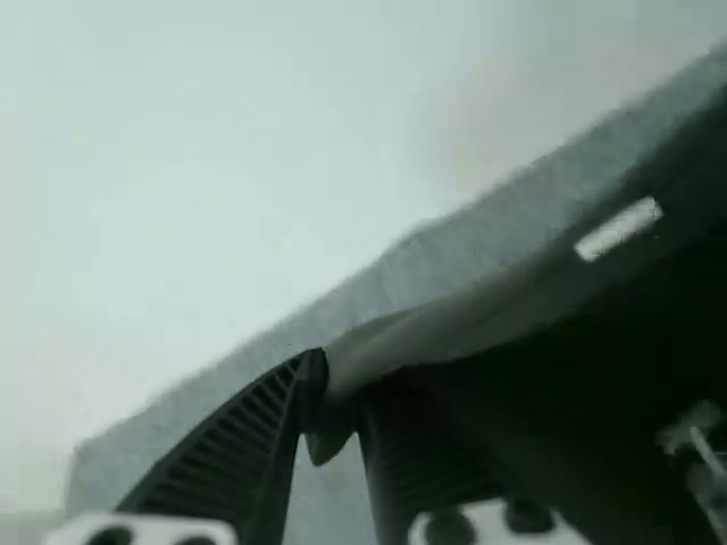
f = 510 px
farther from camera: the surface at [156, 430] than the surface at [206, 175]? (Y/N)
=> Y
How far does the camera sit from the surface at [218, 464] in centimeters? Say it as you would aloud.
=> Nine centimetres
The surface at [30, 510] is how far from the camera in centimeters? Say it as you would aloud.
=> Fifty-nine centimetres
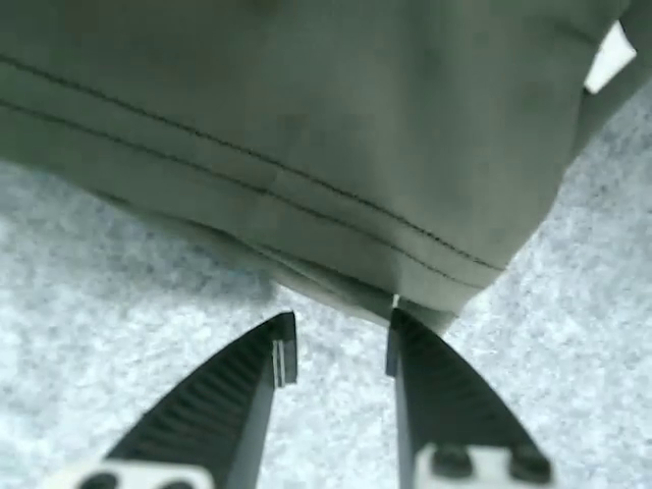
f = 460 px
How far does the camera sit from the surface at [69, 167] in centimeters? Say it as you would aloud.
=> Ten centimetres
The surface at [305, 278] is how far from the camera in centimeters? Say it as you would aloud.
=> Twelve centimetres
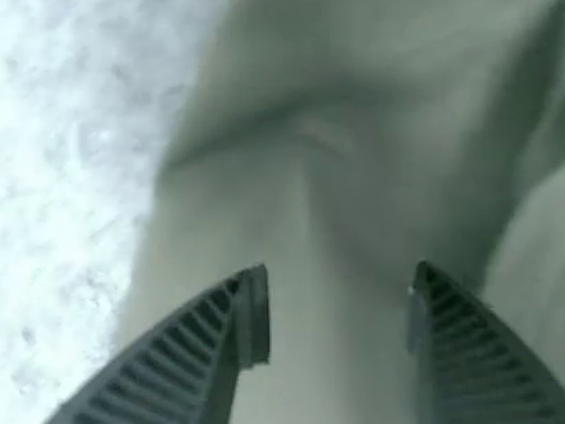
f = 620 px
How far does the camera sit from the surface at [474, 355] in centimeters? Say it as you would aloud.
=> Ten centimetres
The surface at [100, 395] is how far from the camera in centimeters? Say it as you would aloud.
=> Nine centimetres
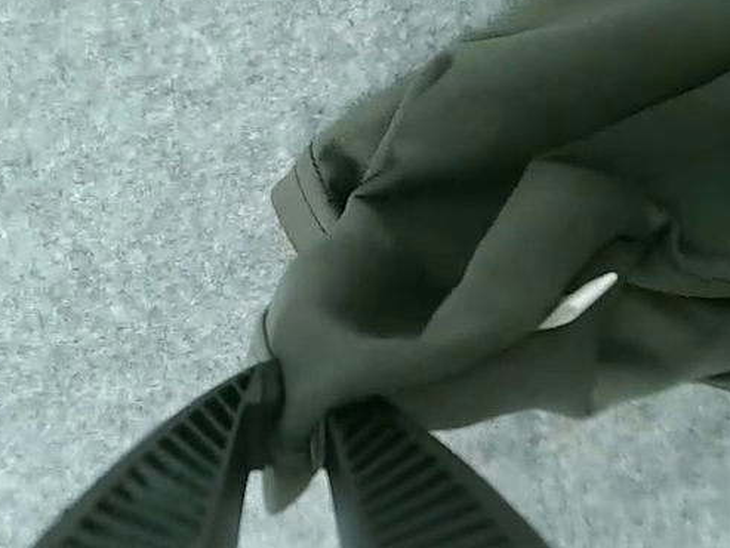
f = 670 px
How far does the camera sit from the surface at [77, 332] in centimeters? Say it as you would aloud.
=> Twenty-four centimetres
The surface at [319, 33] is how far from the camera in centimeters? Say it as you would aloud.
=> Twenty-one centimetres
